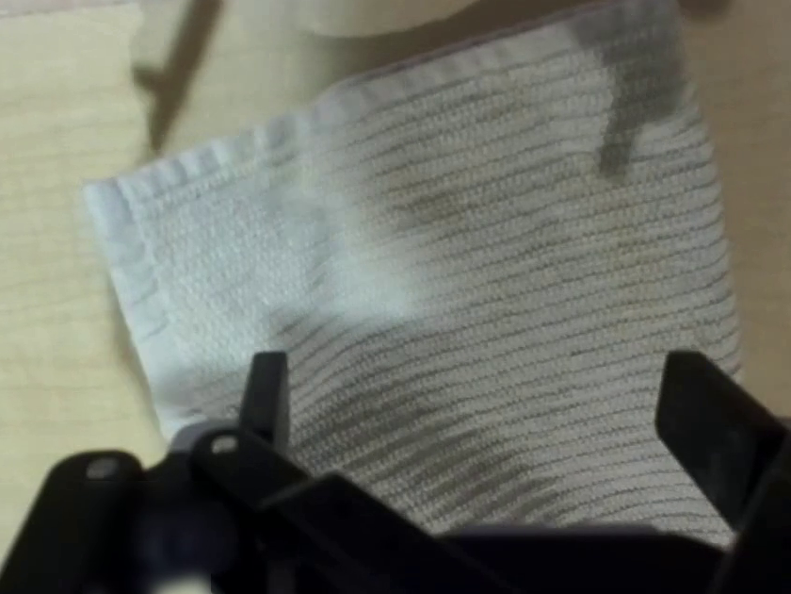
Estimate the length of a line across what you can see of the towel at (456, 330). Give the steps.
Physical size: about 19.7 cm
Endpoints: (159, 418), (726, 251)
Apparent size = sqrt((726 - 159)^2 + (418 - 251)^2) = 591 px
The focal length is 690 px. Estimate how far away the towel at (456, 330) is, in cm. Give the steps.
Depth = focal length * physical size / apparent size = 690 * 19.7 / 591 = 23.0 cm
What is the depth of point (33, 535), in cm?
9.3
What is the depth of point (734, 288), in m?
0.226
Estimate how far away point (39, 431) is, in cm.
26.8
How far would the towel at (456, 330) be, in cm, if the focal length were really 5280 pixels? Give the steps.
Depth = focal length * physical size / apparent size = 5280 * 19.7 / 591 = 176.0 cm
